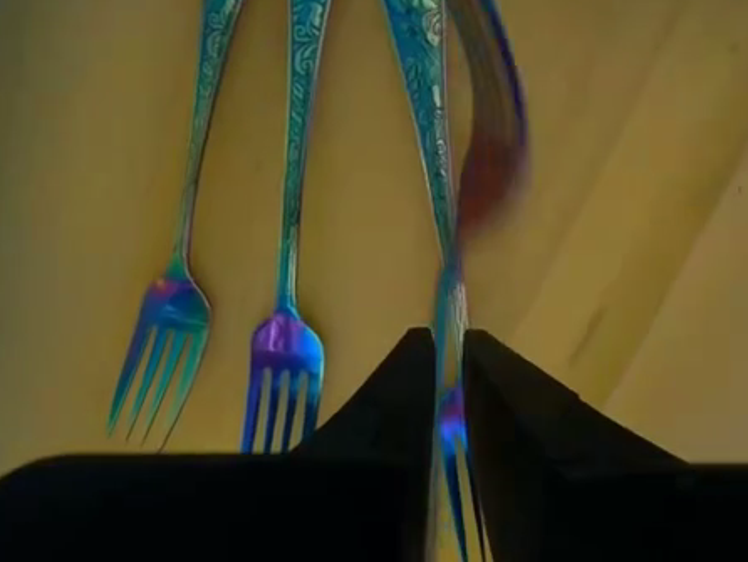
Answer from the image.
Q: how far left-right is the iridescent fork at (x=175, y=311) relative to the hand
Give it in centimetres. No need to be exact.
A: 9 cm left, roughly.
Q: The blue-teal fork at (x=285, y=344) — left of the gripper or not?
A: yes
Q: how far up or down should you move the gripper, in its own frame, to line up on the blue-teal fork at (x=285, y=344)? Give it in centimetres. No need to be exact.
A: Shift 3 cm down.
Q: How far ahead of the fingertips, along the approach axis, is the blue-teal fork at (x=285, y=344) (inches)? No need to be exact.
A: About 2 in.
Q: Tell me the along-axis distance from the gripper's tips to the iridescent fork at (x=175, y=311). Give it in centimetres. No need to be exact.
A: Approx. 6 cm.
